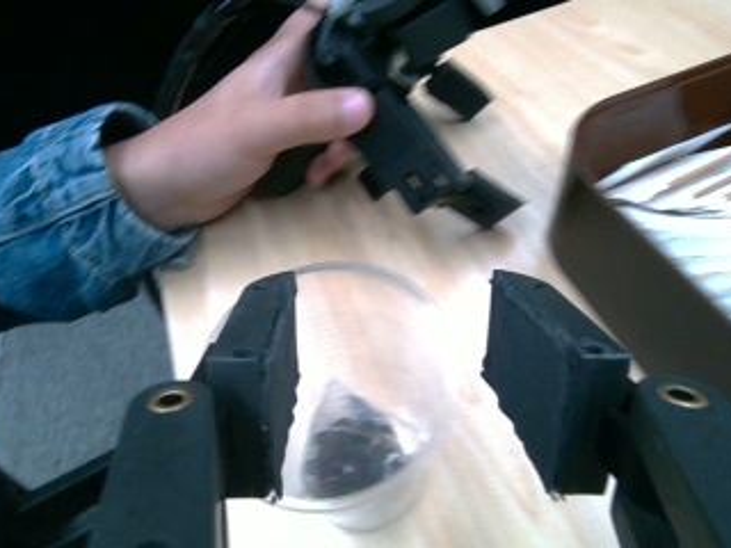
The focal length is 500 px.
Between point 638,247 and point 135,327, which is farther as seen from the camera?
point 135,327

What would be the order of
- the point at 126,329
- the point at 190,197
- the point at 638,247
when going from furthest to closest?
the point at 126,329, the point at 190,197, the point at 638,247

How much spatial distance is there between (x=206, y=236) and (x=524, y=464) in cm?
21.2

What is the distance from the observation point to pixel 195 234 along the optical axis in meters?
0.290

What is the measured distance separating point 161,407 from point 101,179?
21.2 cm

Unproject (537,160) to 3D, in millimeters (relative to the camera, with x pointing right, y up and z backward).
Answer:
(104, 68, -302)

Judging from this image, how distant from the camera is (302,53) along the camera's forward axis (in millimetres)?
240

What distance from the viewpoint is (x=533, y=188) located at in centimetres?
28.9

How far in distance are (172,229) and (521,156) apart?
8.37 inches

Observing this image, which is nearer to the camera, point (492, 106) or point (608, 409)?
point (608, 409)

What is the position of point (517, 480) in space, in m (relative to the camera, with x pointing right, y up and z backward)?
(0.060, -0.081, -0.197)

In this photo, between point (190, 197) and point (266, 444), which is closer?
point (266, 444)

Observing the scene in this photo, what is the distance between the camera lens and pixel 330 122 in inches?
8.45

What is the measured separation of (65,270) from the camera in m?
0.259

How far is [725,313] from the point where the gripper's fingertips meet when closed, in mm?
119

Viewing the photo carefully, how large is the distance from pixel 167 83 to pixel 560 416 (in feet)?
0.871

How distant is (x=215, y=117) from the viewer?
9.20 inches

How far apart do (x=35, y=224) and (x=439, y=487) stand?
23.2cm

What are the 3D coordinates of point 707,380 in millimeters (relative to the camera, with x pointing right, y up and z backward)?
(121, -38, -178)

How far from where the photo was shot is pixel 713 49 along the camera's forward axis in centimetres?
34.4

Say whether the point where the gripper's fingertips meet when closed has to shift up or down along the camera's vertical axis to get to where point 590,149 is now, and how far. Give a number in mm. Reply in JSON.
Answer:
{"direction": "up", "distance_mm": 64}

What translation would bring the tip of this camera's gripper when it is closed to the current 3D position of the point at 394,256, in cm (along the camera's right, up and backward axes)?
(1.0, 1.6, -15.8)

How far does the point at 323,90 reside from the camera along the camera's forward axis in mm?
218

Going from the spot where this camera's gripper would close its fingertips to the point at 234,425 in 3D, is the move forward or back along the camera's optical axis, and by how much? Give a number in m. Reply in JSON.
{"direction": "back", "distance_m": 0.041}

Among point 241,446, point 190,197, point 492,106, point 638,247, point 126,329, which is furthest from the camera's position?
point 126,329

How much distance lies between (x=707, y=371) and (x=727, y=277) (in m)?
0.034

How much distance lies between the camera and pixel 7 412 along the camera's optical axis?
857 mm
